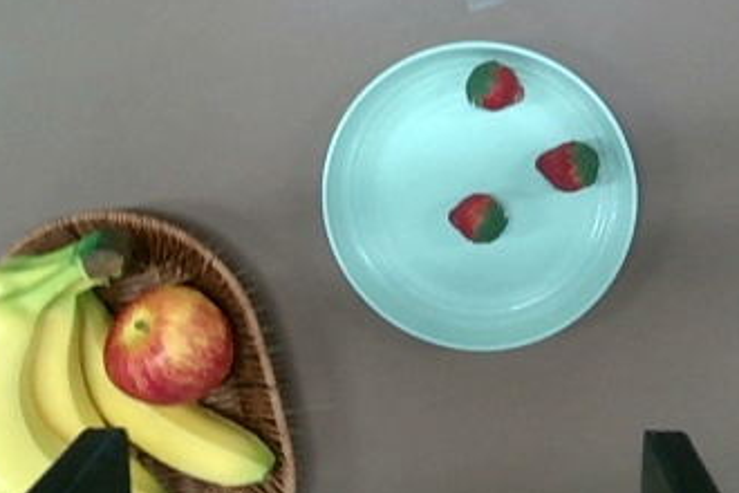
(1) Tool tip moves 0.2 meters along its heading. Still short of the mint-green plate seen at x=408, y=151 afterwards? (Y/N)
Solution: Y.
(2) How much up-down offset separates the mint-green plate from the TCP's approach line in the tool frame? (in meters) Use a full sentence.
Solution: In the wrist camera image, the vertical offset of the mint-green plate from the gripper's pointing line is 0.008 meters up.
